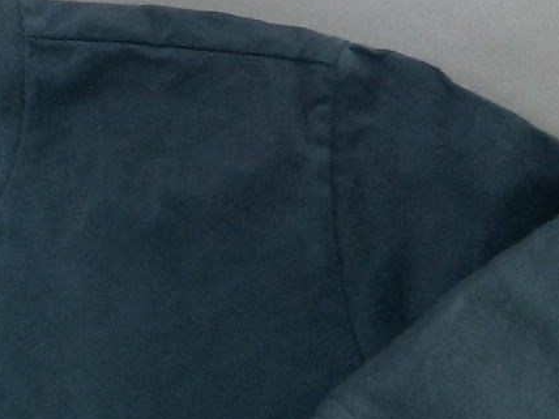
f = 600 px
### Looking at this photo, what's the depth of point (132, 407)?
~9.3 inches

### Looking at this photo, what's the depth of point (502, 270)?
~7.9 inches

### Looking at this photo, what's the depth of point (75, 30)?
~9.1 inches

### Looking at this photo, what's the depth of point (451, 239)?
~8.4 inches

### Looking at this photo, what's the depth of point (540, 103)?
~8.5 inches

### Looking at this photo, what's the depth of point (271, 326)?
~8.9 inches

